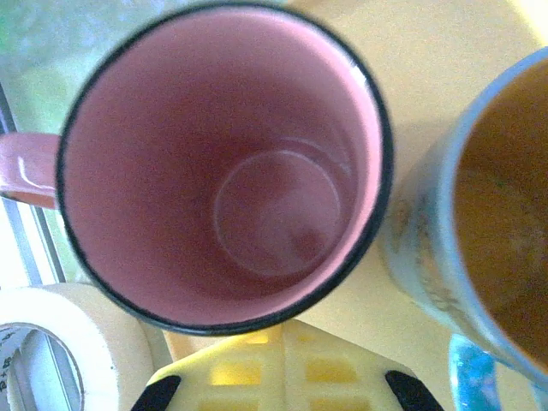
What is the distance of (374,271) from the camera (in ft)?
0.601

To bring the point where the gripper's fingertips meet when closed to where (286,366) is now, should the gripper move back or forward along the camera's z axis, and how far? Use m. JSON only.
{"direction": "back", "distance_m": 0.028}

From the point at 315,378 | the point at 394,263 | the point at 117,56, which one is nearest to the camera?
the point at 315,378

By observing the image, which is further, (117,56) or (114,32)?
(114,32)

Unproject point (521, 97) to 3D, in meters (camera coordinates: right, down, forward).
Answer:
(0.069, -0.031, 0.092)

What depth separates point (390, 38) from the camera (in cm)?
20.2

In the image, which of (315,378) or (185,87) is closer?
(315,378)

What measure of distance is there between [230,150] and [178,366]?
0.123 metres

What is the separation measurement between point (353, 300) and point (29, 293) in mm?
174

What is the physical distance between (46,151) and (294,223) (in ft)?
0.401

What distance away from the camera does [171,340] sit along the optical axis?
7.41 inches

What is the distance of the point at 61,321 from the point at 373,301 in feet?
0.540

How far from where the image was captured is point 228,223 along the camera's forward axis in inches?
7.62

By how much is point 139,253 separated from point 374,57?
176mm

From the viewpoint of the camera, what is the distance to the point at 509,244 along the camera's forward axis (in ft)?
0.553

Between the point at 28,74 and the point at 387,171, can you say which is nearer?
the point at 387,171

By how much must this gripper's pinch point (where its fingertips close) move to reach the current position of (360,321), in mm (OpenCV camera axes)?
(44, 26, 87)

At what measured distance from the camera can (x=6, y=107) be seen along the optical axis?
0.242 metres

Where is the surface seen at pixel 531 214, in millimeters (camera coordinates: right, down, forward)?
(129, 4, 167)

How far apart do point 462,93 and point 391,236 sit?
0.368 ft

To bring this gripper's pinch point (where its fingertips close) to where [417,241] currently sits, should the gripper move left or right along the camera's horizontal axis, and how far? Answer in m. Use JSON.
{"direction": "right", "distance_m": 0.039}

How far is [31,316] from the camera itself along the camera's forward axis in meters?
0.173

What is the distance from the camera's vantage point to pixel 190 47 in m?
0.098

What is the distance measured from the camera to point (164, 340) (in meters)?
0.197

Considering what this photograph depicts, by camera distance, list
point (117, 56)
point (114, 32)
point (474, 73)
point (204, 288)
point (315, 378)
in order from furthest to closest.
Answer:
1. point (114, 32)
2. point (474, 73)
3. point (204, 288)
4. point (117, 56)
5. point (315, 378)

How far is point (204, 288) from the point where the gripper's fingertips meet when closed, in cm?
3.6

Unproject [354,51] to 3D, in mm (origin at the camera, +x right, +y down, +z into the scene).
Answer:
(19, -38, 81)
